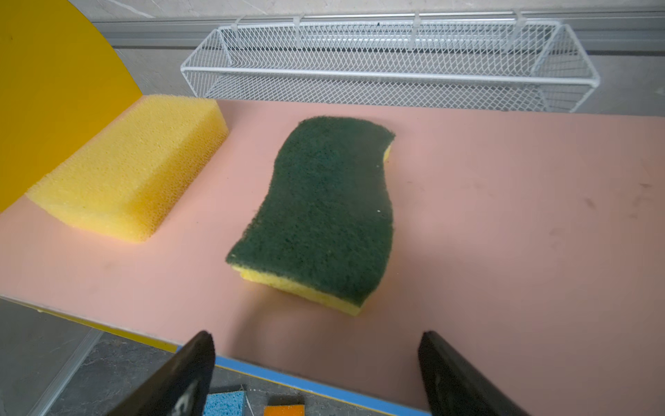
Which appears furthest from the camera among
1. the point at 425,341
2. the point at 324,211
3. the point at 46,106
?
the point at 46,106

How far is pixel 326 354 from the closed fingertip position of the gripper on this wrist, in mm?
12

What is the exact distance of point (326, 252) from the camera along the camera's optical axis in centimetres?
10.1

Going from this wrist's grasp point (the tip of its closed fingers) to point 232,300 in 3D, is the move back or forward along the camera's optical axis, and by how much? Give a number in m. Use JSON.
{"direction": "forward", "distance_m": 0.023}

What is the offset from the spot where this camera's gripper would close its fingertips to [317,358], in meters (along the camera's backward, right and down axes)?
(-0.006, 0.001, 0.010)

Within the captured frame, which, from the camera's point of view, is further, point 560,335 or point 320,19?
point 320,19

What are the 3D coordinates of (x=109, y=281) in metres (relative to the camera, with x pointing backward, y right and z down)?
(-0.130, -0.116, 0.038)

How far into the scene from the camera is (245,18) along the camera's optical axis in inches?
13.69

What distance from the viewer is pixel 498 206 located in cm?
13.7

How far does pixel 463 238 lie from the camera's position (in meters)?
0.13

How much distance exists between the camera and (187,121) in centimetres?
17.0

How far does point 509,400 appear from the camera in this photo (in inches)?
2.35

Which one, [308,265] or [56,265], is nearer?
[308,265]

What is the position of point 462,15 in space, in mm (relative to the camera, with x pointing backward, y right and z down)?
(-277, 173, -215)

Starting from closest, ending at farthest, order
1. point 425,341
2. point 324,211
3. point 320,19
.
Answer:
point 425,341, point 324,211, point 320,19

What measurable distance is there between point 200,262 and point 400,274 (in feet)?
0.36

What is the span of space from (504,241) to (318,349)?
0.11m

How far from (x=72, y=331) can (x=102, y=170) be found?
0.65 metres

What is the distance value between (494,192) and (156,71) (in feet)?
1.89

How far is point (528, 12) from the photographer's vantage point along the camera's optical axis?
26.2cm

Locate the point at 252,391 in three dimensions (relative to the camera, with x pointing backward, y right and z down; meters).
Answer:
(-0.431, -0.120, 0.318)

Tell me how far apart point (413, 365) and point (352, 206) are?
6.8 cm

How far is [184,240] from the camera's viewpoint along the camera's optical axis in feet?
0.47

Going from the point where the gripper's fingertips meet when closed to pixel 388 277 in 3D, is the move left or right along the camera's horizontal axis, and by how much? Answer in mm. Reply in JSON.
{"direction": "right", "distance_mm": 37}

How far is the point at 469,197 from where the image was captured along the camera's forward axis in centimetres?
14.2

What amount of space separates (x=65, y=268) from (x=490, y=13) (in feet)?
1.47

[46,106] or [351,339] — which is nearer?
[351,339]
